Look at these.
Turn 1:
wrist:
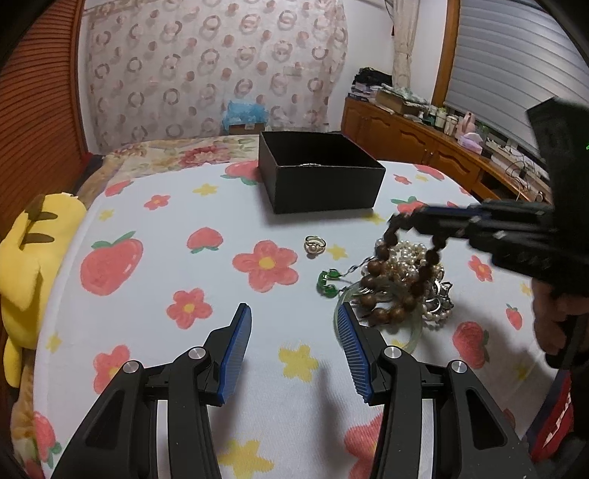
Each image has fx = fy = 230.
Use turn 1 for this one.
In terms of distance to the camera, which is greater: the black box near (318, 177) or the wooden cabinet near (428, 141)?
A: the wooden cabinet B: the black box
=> A
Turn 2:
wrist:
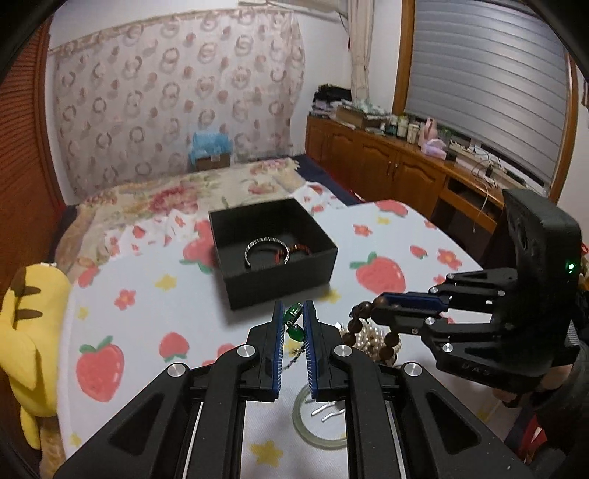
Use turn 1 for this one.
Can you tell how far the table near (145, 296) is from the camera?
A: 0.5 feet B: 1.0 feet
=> A
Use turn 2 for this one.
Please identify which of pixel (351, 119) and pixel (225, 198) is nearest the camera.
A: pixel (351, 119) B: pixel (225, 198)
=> B
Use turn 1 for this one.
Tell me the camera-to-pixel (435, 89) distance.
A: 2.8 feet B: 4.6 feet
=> B
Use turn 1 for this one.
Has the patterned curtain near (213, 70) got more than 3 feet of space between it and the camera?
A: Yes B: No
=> A
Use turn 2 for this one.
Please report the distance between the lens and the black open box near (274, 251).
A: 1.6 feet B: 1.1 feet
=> B
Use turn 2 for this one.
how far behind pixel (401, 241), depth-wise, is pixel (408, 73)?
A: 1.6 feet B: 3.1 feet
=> B
